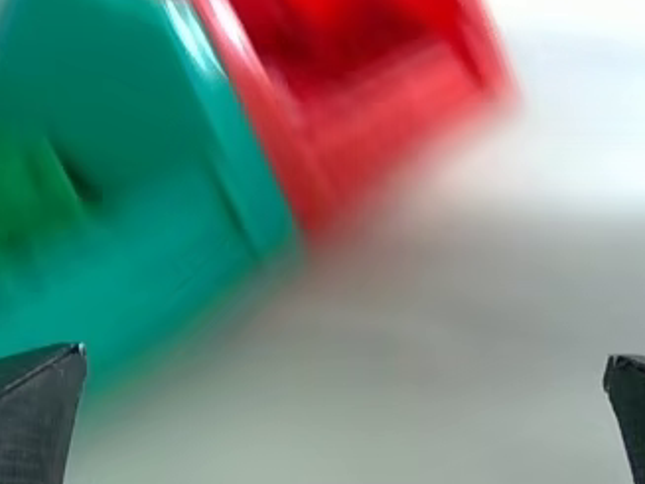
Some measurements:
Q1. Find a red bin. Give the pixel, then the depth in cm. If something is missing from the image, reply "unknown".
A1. (312, 28), 31 cm

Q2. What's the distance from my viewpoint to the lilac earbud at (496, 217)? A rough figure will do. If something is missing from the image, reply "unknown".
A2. unknown

